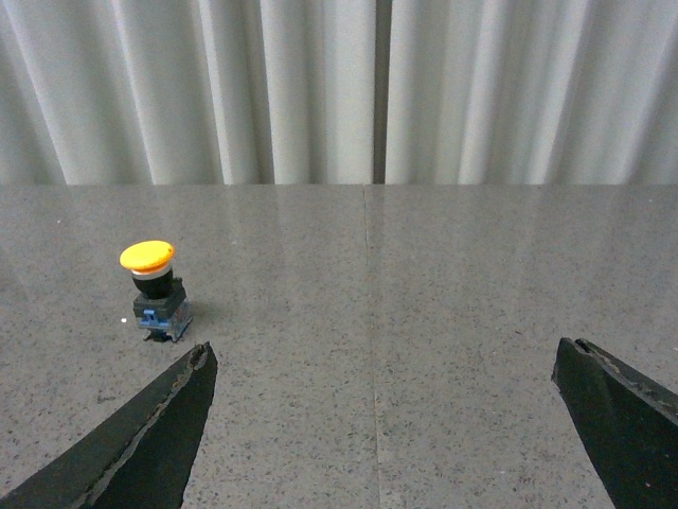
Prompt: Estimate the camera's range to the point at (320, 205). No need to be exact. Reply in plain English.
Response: The z-distance from the camera to the point at (320, 205) is 591 mm.

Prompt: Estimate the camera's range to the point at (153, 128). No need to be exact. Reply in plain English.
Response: The z-distance from the camera to the point at (153, 128) is 637 mm.

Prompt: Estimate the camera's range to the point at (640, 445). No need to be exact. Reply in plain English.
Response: The z-distance from the camera to the point at (640, 445) is 76 mm.

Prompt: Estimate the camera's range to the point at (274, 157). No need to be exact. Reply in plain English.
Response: The z-distance from the camera to the point at (274, 157) is 670 mm.

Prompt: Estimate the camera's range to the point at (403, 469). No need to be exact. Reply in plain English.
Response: The z-distance from the camera to the point at (403, 469) is 248 mm.

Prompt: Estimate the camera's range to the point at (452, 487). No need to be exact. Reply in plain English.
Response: The z-distance from the camera to the point at (452, 487) is 238 mm.

